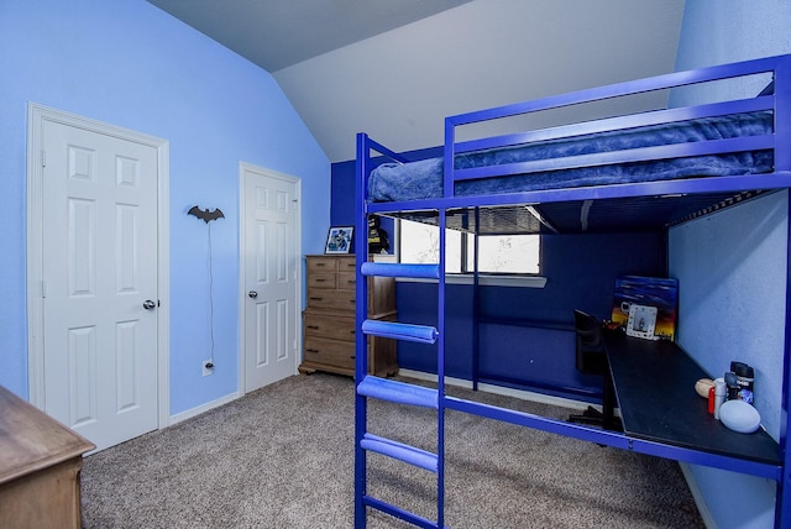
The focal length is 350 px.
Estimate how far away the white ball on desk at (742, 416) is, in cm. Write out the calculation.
Endpoints: (718, 416), (760, 416)
True size ~ 13.2 cm
Size in pixels = 760 - 718 = 42 px
Depth = focal length * true size / size in pixels = 350 * 13.2 / 42 = 110.0 cm
